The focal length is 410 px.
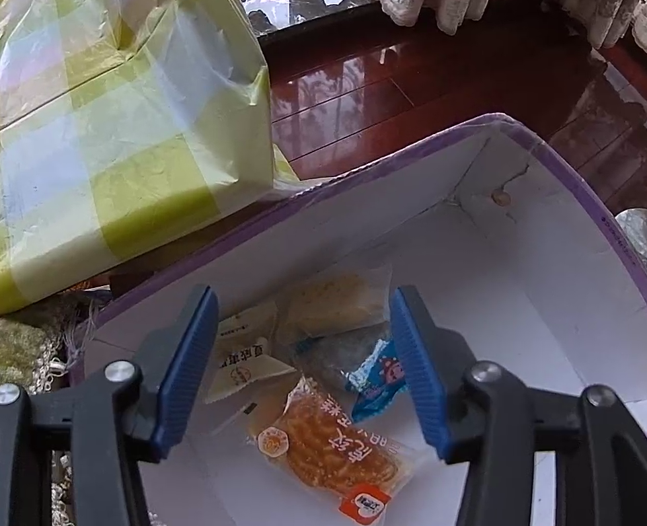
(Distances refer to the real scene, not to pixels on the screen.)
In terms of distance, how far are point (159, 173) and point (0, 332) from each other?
0.396 ft

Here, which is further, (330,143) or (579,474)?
(330,143)

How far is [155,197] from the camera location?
0.593 feet

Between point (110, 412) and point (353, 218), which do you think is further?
point (353, 218)

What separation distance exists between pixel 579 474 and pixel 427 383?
0.041 m

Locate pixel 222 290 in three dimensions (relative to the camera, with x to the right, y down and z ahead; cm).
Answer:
(-6.2, 1.8, 24.6)

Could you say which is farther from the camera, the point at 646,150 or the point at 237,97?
the point at 646,150

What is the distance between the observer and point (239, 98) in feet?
0.616

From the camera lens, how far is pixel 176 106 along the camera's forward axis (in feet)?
0.641

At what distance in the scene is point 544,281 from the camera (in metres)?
0.291

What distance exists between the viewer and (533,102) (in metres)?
1.054

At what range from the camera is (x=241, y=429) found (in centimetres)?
25.9

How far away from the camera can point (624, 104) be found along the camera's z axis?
1.121 m

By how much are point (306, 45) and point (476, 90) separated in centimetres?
50.8

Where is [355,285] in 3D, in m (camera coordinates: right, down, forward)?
(0.022, 0.015, 0.276)

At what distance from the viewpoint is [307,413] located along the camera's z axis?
240 millimetres

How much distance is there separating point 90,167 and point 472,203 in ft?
0.930

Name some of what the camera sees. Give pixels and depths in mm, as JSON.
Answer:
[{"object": "snack packets", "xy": [332, 447], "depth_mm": 233}, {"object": "white box", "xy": [550, 256], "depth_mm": 273}, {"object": "checked table", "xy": [47, 123], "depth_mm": 194}]
